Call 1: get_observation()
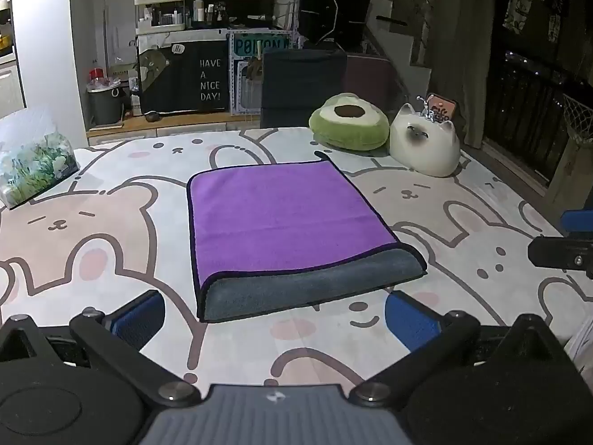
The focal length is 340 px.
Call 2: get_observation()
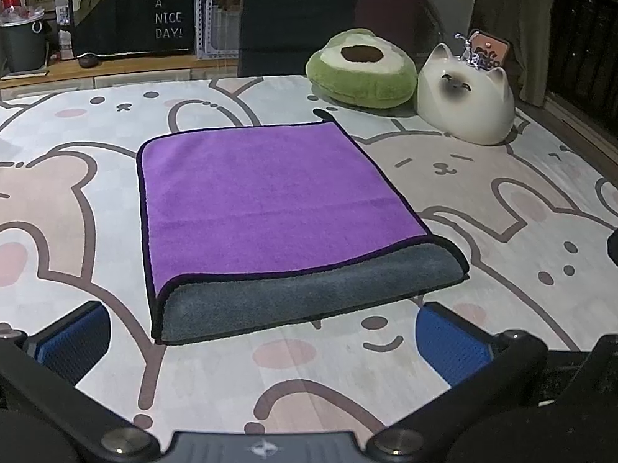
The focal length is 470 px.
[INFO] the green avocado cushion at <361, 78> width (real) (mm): 173
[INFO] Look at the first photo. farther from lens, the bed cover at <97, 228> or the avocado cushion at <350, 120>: avocado cushion
